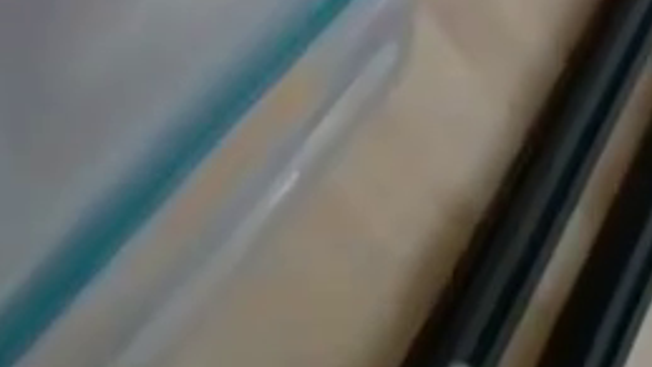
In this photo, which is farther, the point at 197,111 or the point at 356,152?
the point at 356,152

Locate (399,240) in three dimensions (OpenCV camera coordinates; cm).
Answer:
(2.2, 1.9, 27.6)

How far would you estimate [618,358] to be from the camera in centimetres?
29.7

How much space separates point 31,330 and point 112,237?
0.034 metres

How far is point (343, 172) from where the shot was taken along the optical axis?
0.268 meters

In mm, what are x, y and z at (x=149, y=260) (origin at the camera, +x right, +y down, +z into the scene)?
(-49, 21, 221)

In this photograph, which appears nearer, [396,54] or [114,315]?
[114,315]

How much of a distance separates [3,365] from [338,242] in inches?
4.42

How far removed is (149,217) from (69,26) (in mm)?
57

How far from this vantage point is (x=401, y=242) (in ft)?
0.908

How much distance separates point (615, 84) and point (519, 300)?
10.4 centimetres

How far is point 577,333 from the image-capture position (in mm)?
297

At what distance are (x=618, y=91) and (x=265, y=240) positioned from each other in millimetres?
161

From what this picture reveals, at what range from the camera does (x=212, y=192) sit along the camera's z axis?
0.237 meters

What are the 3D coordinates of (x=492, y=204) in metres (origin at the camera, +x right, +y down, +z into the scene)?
(0.056, 0.008, 0.305)

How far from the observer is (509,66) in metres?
0.326

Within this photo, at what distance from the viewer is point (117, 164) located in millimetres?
220

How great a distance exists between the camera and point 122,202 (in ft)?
0.719

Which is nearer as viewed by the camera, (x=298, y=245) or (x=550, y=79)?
(x=298, y=245)

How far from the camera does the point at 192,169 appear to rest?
235 millimetres

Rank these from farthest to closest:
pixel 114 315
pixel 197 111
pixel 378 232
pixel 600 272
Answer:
pixel 600 272
pixel 378 232
pixel 197 111
pixel 114 315

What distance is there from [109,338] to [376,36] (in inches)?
5.51

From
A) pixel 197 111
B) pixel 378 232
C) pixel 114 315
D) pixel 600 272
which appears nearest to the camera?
pixel 114 315
